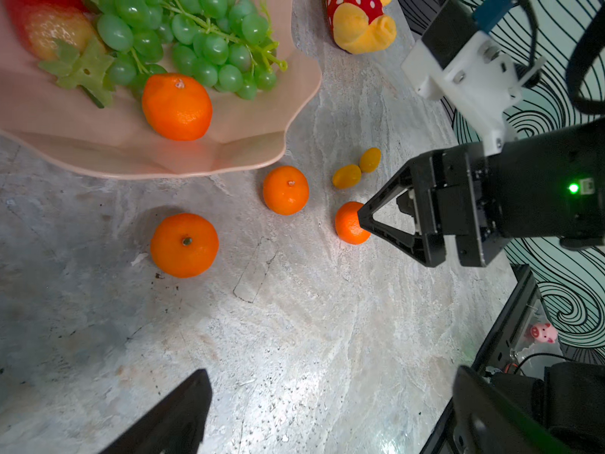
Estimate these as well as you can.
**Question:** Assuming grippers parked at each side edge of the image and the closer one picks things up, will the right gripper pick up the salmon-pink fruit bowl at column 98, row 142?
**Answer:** No.

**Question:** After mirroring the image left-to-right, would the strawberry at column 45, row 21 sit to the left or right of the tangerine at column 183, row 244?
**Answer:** Right.

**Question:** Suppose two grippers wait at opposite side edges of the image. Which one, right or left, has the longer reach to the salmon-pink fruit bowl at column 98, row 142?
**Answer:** Right.

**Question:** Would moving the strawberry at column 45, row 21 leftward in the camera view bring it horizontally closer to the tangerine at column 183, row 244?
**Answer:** No.

